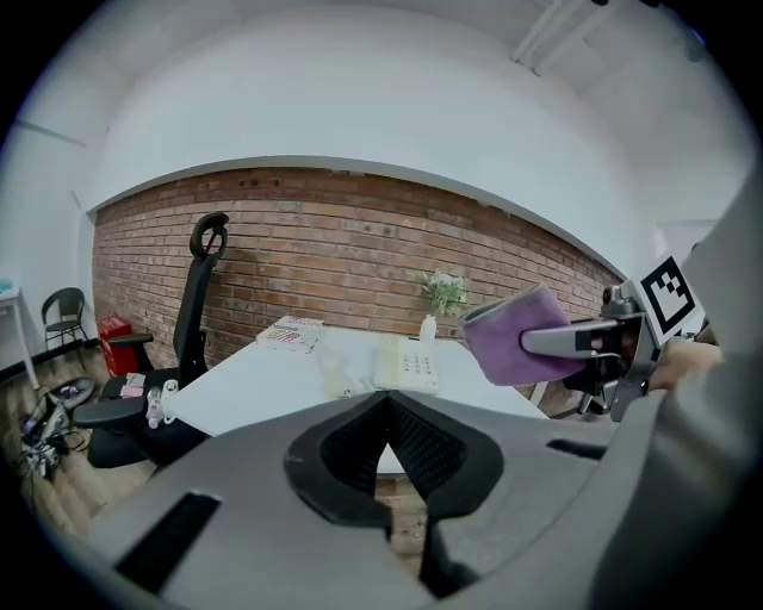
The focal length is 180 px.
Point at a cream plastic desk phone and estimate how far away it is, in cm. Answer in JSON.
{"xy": [407, 362], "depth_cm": 46.1}
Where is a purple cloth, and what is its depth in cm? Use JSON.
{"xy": [494, 327], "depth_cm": 20.0}
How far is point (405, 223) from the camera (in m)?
0.750
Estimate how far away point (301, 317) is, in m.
0.769
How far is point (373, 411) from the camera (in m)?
0.089
